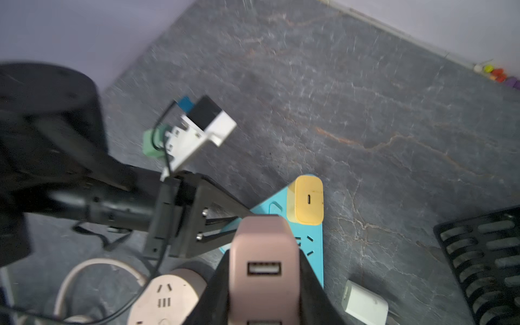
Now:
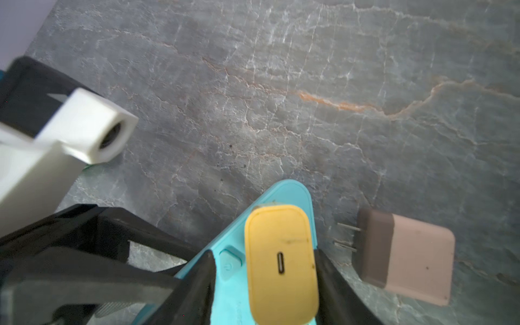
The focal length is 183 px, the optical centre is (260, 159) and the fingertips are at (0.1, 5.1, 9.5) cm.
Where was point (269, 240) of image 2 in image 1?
[305, 188]
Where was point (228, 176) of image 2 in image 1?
[267, 171]
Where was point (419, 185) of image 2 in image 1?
[380, 190]
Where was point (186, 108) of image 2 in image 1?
[242, 126]
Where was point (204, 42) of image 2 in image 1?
[258, 88]
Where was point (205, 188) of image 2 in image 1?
[250, 177]
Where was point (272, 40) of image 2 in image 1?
[302, 94]
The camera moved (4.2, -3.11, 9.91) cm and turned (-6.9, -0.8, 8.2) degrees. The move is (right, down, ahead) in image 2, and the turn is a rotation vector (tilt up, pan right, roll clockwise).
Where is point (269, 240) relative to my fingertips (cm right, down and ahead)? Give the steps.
In image 1: (305, 188)
Lens distortion: small
Without the rotation = (305, 188) rotated by (6.9, 0.8, -8.2) degrees = (309, 159)
Shift in y = 159 − 240 = -81 px
Pixels from centre = 159 − 159 = 0 px
Depth = (focal length × move down − pixels from centre × move ahead) / shift = (183 × (-3.11) − 0 × 9.91) / (-81) = (-569.13 − 0) / (-81) = -569.13 / (-81) = 7.0 cm
Right of the camera ≈ 0.3 cm
Down from the camera ≈ 2.9 cm
Offset = (right, down, depth) − fingertips = (0.3, 2.9, 7.0) − (0.1, 5.1, 9.5) = (0.2, -2.2, -2.5) cm
Is that point where the fingertips would close? no
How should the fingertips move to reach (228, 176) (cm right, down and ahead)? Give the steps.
In image 1: (267, 171)
Lens distortion: small
Without the rotation = (267, 171) rotated by (6.9, 0.8, -8.2) degrees = (270, 148)
Shift in x = 270 − 228 = 42 px
Pixels from centre = 270 − 260 = 10 px
Depth = (focal length × move right − pixels from centre × move ahead) / shift = (183 × 4.2 − 10 × 9.91) / 42 = (768.6 − 99.1) / 42 = 669.5 / 42 = 15.9 cm
Right of the camera = (x − centre x) × depth / focal length = (228 − 260) × 15.9 / 183 = -2.8 cm
Down from the camera = (y − centre y) × depth / focal length = (176 − 159) × 15.9 / 183 = 1.5 cm
Offset = (right, down, depth) − fingertips = (-2.8, 1.5, 15.9) − (0.1, 5.1, 9.5) = (-2.9, -3.6, 6.4) cm
Is that point where the fingertips would close? no
